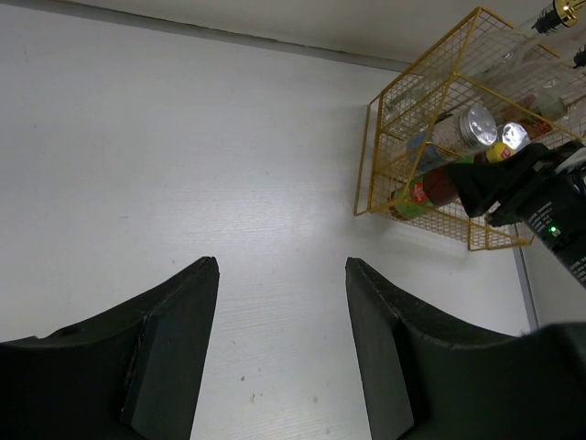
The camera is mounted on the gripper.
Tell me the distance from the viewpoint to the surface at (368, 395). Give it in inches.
Depth: 4.1 in.
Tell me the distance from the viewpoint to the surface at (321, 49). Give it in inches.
Depth: 24.3 in.
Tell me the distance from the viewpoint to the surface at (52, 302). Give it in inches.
Depth: 15.5 in.
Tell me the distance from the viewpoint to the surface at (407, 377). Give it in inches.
Depth: 2.7 in.
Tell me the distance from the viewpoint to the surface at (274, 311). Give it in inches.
Depth: 19.3 in.
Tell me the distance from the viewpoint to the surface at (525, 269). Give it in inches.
Depth: 27.8 in.
